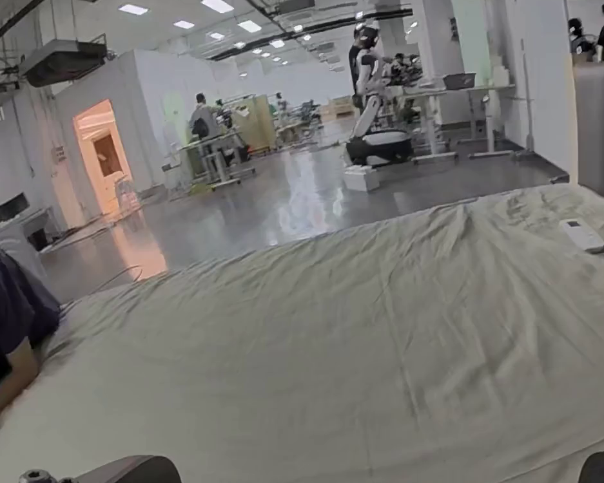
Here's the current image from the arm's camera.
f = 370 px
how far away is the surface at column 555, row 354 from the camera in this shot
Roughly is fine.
roughly 0.4 metres

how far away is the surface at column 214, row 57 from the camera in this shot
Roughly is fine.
roughly 6.9 metres

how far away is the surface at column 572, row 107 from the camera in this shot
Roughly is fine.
roughly 0.8 metres

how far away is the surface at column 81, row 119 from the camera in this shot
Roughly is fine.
roughly 6.7 metres

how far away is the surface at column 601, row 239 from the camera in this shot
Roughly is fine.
roughly 0.5 metres

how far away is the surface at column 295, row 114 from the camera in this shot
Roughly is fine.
roughly 6.8 metres

